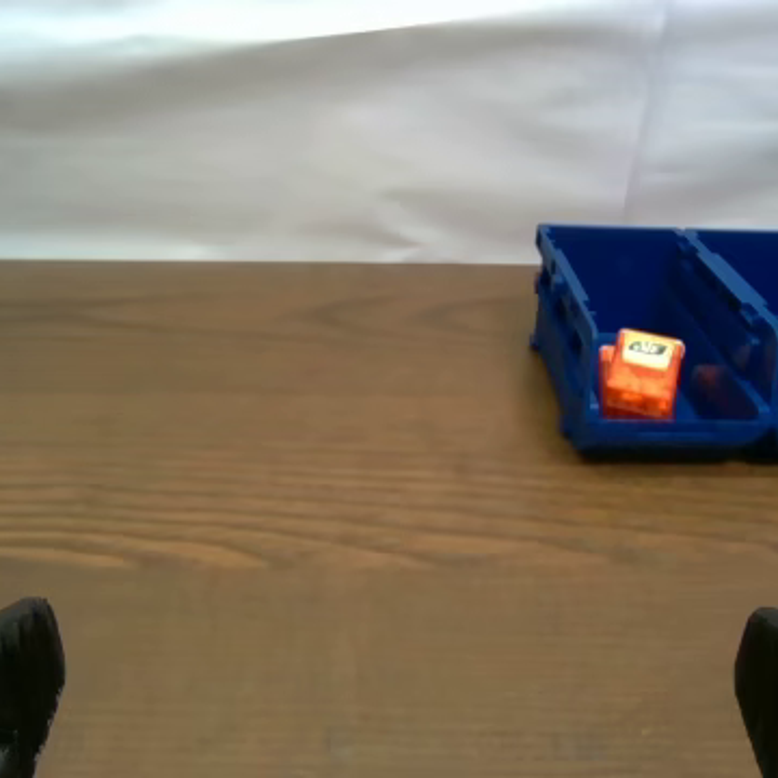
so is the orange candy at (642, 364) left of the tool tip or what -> no
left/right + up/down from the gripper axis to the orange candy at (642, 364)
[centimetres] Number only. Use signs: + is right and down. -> [12.5, 8.7]
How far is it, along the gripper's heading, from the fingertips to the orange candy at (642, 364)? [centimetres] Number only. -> 29.3
